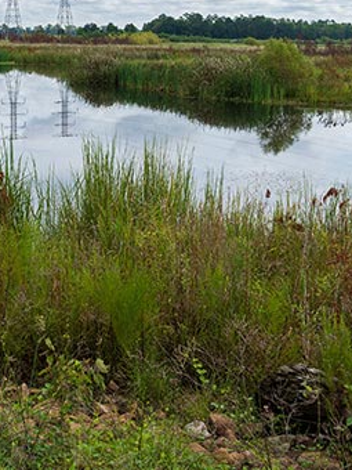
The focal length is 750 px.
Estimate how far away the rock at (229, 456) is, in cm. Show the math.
Edges: (211, 452), (244, 462)
Physical size ≈ 15.4 cm
Size in the image = √((244 − 211)² + (462 − 452)²) = 34 px
Depth = focal length × physical size ÷ size in the image = 750 × 15.4 ÷ 34 = 339.7 cm
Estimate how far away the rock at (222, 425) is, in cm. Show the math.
Edges: (208, 425), (236, 425)
Physical size ≈ 14.0 cm
Size in the image = 236 − 208 = 28 px
Depth = focal length × physical size ÷ size in the image = 750 × 14.0 ÷ 28 = 375.0 cm
